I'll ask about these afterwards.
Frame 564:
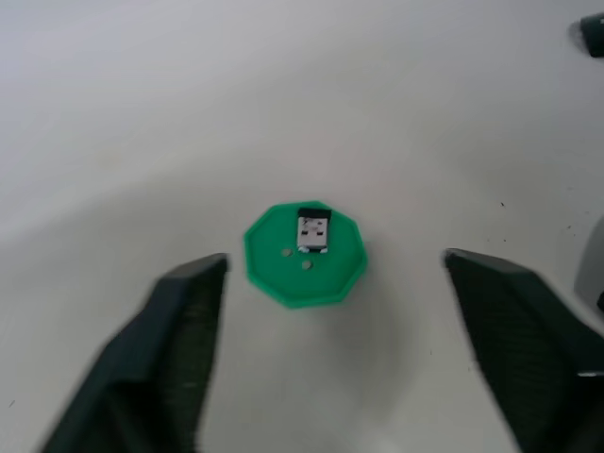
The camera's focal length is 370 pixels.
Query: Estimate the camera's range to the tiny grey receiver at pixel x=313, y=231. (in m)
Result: 0.152 metres.
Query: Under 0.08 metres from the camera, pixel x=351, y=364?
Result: No.
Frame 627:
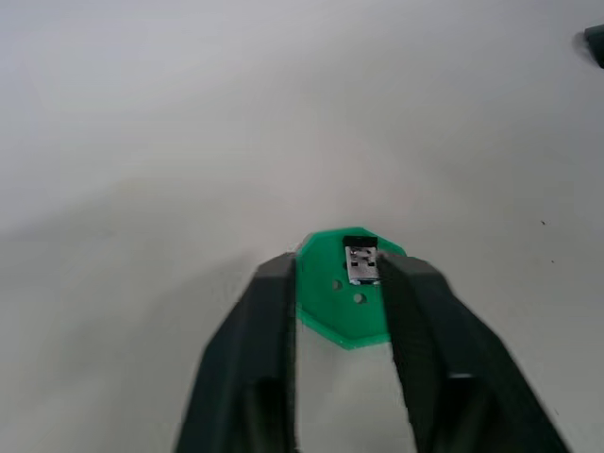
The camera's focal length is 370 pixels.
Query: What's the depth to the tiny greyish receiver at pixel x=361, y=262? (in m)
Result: 0.138 metres.
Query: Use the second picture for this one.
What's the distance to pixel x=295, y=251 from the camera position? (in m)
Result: 0.148 metres.
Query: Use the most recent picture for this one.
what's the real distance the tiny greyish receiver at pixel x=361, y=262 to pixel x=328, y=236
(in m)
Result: 0.018 metres.
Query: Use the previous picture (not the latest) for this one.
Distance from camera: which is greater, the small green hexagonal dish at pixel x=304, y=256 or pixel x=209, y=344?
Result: The small green hexagonal dish at pixel x=304, y=256.
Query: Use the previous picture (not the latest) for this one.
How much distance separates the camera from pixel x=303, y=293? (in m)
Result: 0.139 metres.
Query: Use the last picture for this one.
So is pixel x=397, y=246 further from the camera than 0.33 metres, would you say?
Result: No.
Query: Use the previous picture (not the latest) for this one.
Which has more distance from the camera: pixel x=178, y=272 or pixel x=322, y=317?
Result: Pixel x=322, y=317.
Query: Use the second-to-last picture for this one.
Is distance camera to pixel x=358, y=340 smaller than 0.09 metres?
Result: No.
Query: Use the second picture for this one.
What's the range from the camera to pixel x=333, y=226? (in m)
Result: 0.157 metres.
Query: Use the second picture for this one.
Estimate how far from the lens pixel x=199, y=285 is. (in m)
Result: 0.137 metres.
